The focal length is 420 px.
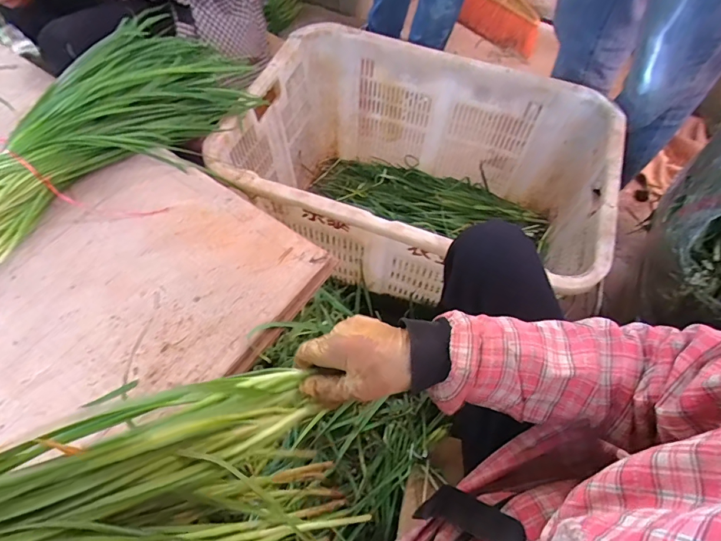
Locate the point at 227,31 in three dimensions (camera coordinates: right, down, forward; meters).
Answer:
(-0.283, -0.506, 0.889)

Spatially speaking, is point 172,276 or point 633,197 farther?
point 633,197

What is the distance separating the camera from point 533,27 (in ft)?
4.623

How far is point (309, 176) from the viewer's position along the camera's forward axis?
1.093 metres

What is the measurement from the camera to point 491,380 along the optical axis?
0.356m

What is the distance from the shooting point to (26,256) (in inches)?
21.64

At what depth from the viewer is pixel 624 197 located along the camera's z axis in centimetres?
110.9

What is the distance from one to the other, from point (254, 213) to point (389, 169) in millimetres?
551

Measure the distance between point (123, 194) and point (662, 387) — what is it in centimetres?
67.3

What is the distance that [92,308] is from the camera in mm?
511

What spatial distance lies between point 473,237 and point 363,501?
36.8 cm

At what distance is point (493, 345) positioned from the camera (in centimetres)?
35.3

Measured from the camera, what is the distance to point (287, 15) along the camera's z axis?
1515 millimetres

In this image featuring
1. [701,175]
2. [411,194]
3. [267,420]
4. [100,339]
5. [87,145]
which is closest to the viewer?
[267,420]

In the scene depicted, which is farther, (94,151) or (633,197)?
(633,197)

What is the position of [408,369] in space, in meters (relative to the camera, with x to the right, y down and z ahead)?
(0.040, 0.082, 0.347)

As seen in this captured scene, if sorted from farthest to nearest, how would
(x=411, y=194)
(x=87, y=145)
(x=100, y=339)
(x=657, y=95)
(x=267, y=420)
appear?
1. (x=411, y=194)
2. (x=657, y=95)
3. (x=87, y=145)
4. (x=100, y=339)
5. (x=267, y=420)

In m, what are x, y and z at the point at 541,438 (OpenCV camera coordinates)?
(0.186, 0.172, 0.431)

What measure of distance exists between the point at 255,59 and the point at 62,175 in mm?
569

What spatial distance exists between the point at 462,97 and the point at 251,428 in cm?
80.1

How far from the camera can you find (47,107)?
1.888ft

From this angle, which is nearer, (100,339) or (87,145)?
(100,339)

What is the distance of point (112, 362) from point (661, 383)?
540 millimetres
